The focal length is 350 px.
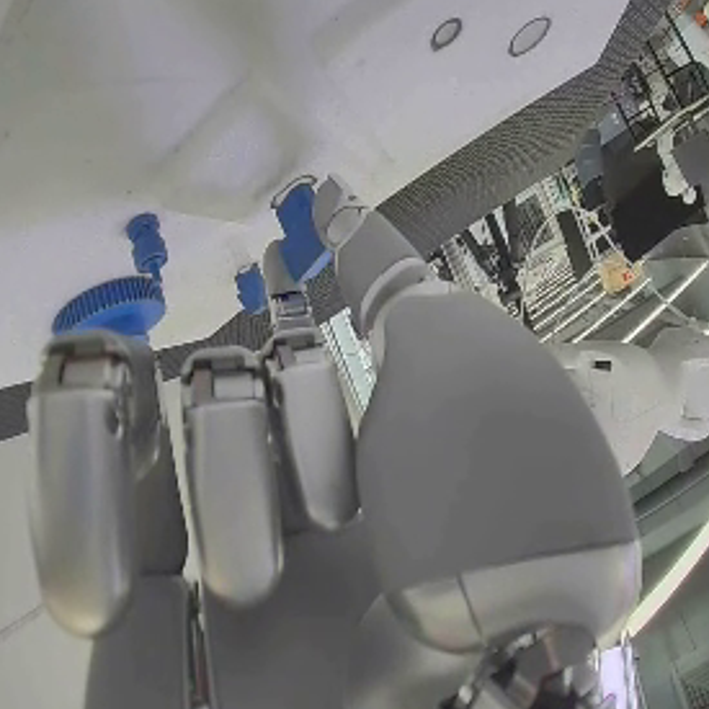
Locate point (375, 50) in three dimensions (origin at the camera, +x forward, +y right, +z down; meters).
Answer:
(0.097, 0.006, -0.080)

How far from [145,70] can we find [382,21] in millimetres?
70

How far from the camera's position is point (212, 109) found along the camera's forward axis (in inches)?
3.59

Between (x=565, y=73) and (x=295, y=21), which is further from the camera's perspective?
(x=565, y=73)

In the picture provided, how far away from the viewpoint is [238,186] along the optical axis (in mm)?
135

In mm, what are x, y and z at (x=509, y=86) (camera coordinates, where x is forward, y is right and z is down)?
(154, 84, -117)

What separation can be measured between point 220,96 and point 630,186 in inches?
133.27

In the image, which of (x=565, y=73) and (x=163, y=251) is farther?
(x=565, y=73)

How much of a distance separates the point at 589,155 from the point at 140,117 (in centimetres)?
217.0

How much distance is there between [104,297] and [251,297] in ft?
0.32

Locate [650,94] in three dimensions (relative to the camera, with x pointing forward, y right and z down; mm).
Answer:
(1540, 2028, -1399)

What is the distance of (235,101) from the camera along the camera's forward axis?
0.09 m

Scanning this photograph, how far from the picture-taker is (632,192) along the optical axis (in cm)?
223.2

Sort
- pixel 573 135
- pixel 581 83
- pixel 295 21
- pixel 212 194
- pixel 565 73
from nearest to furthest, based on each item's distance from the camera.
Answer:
pixel 295 21, pixel 212 194, pixel 565 73, pixel 581 83, pixel 573 135

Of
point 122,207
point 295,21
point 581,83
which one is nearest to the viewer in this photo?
point 295,21

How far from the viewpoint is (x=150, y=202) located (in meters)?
0.11

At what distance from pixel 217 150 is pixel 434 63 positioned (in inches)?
3.44

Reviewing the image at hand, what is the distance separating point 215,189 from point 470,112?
0.14 meters

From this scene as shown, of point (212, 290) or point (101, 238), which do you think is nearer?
point (101, 238)

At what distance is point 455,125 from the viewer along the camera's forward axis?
175 mm

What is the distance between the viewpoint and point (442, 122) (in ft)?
0.54

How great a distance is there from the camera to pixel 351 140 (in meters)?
0.14

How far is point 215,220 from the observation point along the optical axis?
15.0 cm
